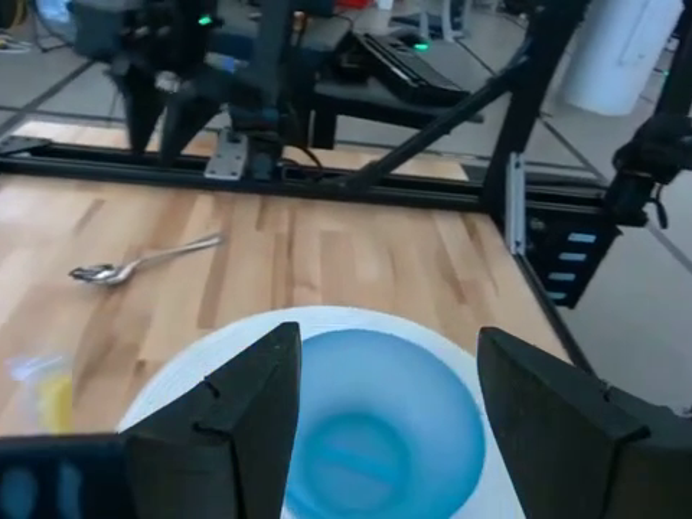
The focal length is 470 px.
Looking at this photo, what's the depth of the spot at (x=303, y=286)? Give it in millimeters.
558
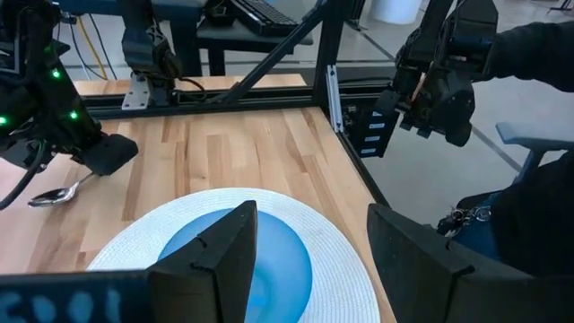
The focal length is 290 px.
Looking at this photo, what's the depth of the spot at (x=257, y=308)? Give it in millimeters.
356
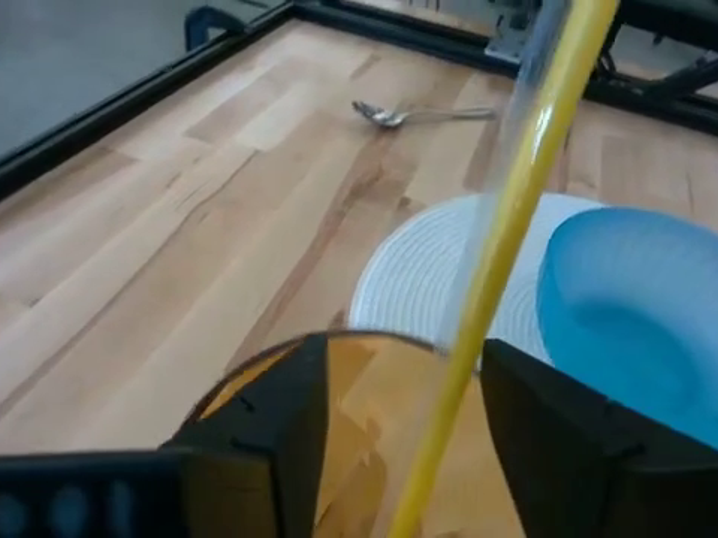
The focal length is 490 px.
Looking at this photo, what's the depth of the spot at (x=71, y=85)? Give it in millimeters.
2196
